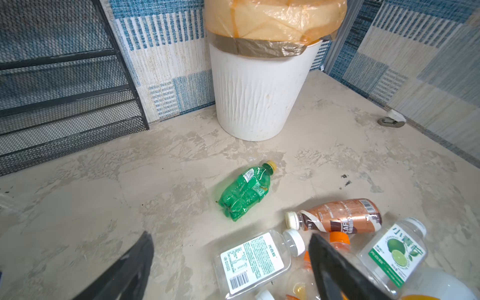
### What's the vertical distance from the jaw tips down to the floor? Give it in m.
0.256

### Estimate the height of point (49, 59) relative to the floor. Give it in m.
0.201

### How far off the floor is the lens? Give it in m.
0.361

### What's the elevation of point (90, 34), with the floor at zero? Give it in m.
0.226

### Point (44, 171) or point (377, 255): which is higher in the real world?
point (377, 255)

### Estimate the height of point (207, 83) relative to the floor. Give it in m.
0.060

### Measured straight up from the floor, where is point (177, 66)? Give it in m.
0.128

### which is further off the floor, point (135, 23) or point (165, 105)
point (135, 23)

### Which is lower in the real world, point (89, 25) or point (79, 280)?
point (79, 280)

